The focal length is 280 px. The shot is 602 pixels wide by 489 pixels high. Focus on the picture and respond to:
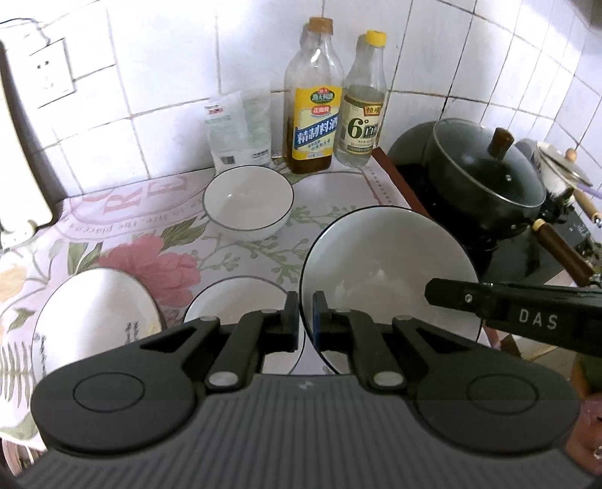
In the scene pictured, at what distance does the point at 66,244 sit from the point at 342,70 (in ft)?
1.75

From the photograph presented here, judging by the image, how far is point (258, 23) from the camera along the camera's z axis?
31.4 centimetres

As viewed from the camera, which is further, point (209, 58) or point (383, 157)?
point (383, 157)

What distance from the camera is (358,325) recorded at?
0.301 ft

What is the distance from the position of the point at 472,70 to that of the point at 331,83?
0.36 m

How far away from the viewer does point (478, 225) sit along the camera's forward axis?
40.7 cm

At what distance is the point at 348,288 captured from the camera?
0.18 m

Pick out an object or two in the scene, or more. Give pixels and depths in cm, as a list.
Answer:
- lifted bowl (388, 271): 19.1 cm
- counter (339, 196): 46.0 cm

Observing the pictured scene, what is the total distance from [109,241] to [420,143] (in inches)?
25.29

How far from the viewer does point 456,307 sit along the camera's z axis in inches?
6.05

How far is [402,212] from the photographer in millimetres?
181

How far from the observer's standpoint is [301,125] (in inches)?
16.11

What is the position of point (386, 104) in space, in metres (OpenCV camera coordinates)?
(0.158, -0.249, 0.487)

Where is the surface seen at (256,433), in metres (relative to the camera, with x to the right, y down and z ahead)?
(-0.009, 0.038, 0.043)

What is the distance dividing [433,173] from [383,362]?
447 millimetres

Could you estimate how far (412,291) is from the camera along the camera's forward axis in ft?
0.61

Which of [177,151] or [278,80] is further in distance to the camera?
[177,151]

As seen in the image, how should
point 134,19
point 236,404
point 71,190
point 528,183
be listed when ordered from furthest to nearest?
point 71,190 → point 528,183 → point 134,19 → point 236,404
